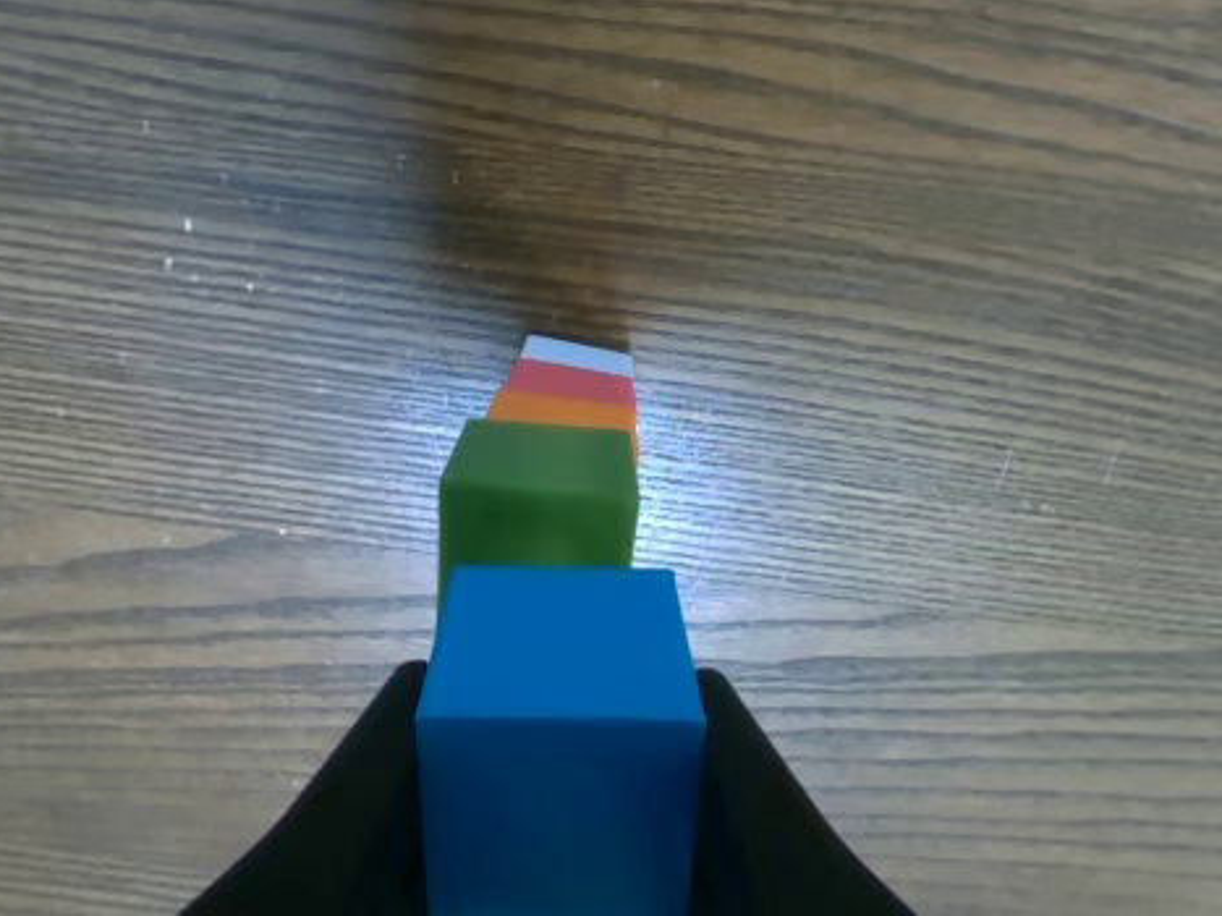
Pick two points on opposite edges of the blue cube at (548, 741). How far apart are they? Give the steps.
Actual size ≈ 2.6 cm
Opposite edges: (417, 741), (702, 741)
Apparent size = 702 − 417 = 285 px
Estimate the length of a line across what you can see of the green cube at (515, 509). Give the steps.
Actual size ≈ 2.7 cm
Opposite edges: (440, 509), (637, 509)
Apparent size = 637 − 440 = 197 px
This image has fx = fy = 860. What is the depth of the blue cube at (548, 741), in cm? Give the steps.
Distance = focal length × actual size / apparent size = 860 × 2.6 / 285 = 7.8 cm
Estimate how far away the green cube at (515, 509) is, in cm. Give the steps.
Distance = focal length × actual size / apparent size = 860 × 2.7 / 197 = 11.8 cm
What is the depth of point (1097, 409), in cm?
20.8
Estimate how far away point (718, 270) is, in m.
0.20
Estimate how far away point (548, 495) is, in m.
0.12
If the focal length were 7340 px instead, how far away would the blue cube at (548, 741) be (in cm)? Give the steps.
Distance = focal length × actual size / apparent size = 7340 × 2.6 / 285 = 67.0 cm
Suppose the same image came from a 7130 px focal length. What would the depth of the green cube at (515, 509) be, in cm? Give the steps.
Distance = focal length × actual size / apparent size = 7130 × 2.7 / 197 = 97.7 cm
